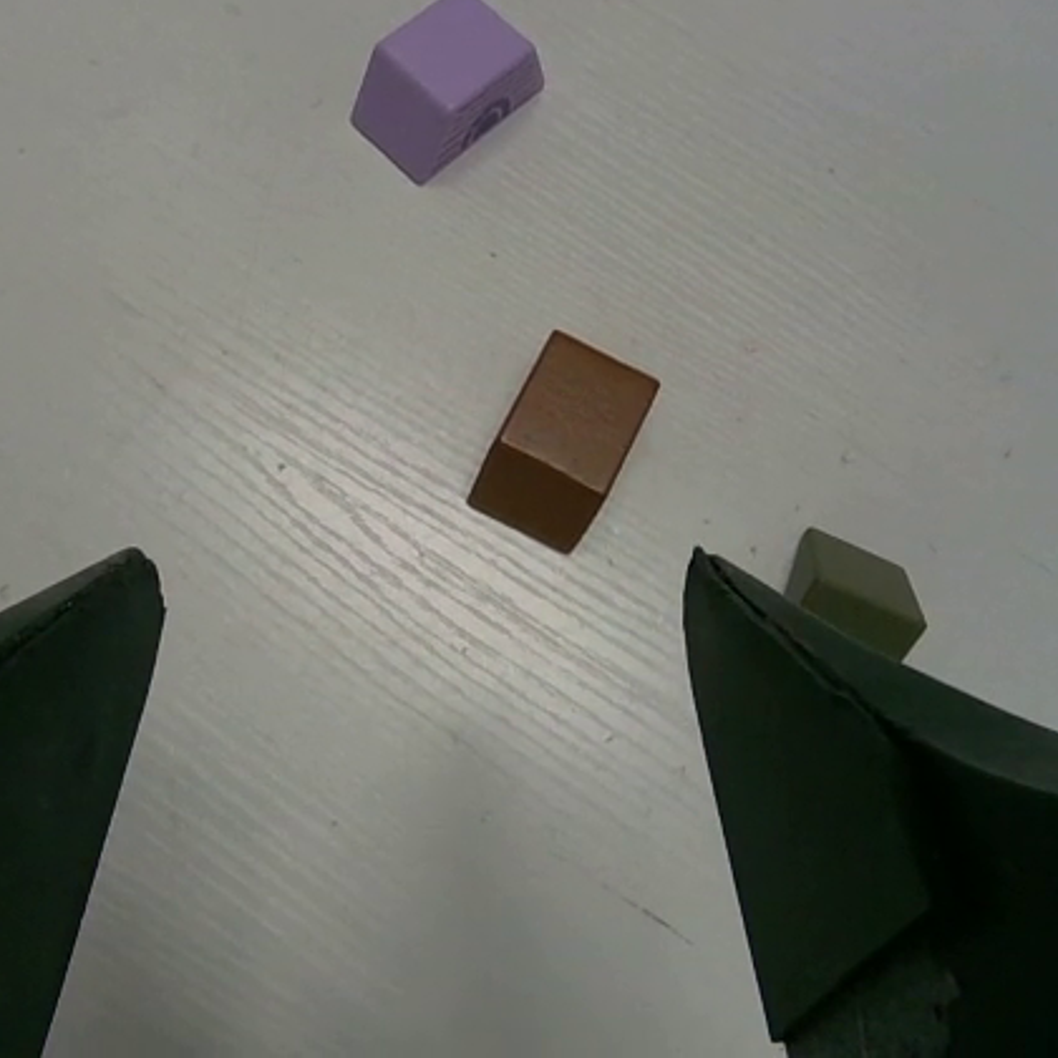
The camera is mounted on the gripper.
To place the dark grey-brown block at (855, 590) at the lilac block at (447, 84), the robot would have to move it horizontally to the left in the image.
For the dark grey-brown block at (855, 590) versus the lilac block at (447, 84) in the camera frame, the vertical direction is down.
